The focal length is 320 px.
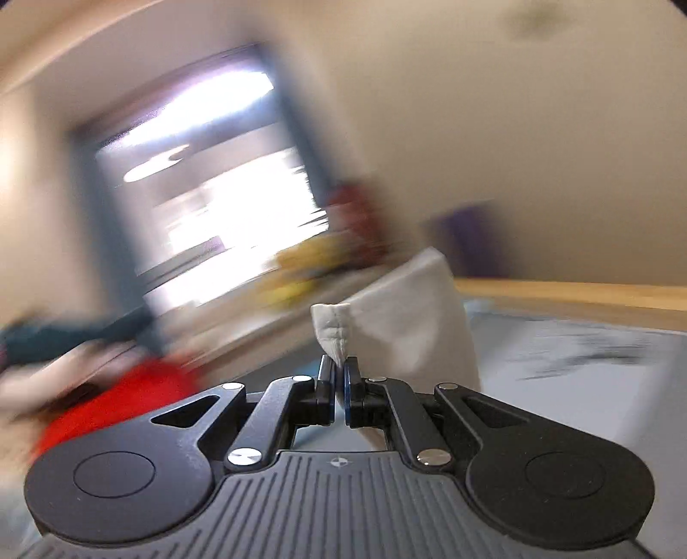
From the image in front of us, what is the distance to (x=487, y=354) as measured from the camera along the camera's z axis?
598 mm

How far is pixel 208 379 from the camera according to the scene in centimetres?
102.0

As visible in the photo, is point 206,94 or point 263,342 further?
point 206,94

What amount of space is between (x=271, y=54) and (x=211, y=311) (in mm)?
1678

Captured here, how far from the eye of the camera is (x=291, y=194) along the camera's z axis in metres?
2.110

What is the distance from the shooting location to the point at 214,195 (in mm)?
2001

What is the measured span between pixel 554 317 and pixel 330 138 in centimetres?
142.8

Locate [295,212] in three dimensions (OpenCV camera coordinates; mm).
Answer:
(-311, -517, 2110)

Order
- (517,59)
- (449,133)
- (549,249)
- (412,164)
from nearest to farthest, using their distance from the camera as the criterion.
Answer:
(517,59), (549,249), (449,133), (412,164)

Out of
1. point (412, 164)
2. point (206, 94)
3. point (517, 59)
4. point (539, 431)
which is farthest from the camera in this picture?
point (206, 94)

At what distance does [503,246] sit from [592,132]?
0.576 metres

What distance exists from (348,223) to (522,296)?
0.991 meters

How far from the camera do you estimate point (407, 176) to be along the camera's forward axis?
1336 mm

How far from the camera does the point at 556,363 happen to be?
0.448 meters

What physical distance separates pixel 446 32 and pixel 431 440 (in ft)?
4.235

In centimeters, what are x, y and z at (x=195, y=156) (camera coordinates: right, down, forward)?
(-102.2, -93.0, 195.5)

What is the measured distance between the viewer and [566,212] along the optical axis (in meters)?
0.818

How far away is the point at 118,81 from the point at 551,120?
237.7cm

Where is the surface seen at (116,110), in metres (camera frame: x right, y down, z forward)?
(-1.575, -1.246, 1.575)

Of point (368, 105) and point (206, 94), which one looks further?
point (206, 94)

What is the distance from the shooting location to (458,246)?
1.137m

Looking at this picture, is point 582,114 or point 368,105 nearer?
point 582,114

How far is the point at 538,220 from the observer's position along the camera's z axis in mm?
930
